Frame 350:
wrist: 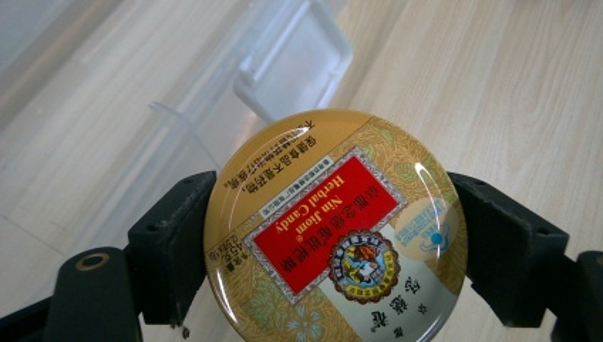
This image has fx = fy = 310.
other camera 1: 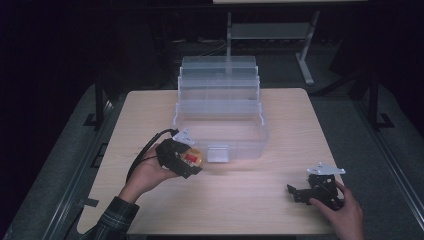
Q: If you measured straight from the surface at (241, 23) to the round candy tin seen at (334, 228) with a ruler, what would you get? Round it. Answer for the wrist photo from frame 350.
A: Somewhere around 23 cm.
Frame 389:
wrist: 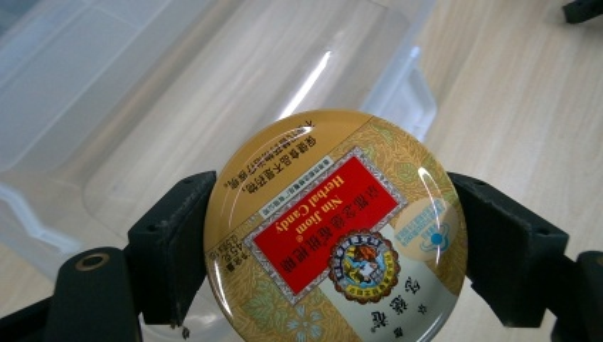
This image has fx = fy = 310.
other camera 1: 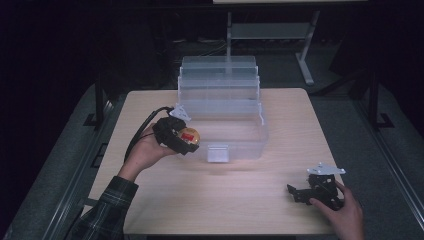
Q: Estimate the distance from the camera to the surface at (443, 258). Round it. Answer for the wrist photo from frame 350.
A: It's 7 cm away.
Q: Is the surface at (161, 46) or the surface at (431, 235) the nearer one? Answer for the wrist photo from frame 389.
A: The surface at (431, 235) sits closer.
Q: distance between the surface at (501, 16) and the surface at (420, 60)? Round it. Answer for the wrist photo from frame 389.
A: ~10 cm
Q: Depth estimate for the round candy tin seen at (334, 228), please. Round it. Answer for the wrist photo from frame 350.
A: About 8 cm.
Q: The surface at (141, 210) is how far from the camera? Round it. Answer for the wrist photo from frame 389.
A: 24 cm or so.
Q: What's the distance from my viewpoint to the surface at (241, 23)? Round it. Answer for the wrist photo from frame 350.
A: The depth is 26 cm.
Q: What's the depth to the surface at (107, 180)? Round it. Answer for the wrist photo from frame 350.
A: Somewhere near 22 cm.
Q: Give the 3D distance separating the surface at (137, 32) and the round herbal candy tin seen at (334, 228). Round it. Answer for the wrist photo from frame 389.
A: The distance is about 32 cm.
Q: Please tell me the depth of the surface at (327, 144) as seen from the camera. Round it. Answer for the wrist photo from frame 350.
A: It's 8 cm away.
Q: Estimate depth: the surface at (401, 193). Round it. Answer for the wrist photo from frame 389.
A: Close to 8 cm.
